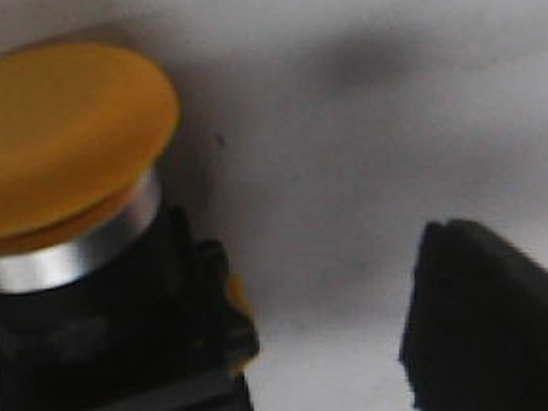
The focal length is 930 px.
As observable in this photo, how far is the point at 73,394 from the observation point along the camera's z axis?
0.12 metres

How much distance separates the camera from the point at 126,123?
11.0 cm

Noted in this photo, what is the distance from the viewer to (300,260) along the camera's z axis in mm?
151

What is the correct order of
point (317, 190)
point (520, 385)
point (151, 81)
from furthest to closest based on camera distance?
point (317, 190) > point (151, 81) > point (520, 385)

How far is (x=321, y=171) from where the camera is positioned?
0.475 ft

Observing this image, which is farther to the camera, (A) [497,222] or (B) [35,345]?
(A) [497,222]

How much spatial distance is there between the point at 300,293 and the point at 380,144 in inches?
1.08

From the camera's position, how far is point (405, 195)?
0.15m

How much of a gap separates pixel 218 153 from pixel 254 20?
2.1 centimetres

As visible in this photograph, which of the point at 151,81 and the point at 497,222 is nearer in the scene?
the point at 151,81

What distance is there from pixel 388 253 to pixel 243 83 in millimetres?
38

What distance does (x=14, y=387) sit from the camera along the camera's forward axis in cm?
12.2

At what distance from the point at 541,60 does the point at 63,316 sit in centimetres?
8.1

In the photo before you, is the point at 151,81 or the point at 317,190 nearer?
the point at 151,81

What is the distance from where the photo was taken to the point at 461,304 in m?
0.11

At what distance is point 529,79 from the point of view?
14.6 centimetres

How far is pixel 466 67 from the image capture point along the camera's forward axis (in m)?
0.14

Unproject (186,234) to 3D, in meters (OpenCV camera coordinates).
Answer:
(-0.012, 0.004, 0.131)

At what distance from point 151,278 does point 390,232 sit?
0.05m

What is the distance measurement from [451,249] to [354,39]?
4.1 centimetres

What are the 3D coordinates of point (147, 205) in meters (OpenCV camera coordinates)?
(-0.015, 0.000, 0.114)

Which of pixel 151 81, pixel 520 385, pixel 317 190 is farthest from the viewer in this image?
pixel 317 190

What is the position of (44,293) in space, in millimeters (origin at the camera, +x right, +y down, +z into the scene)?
(-26, 10, 109)
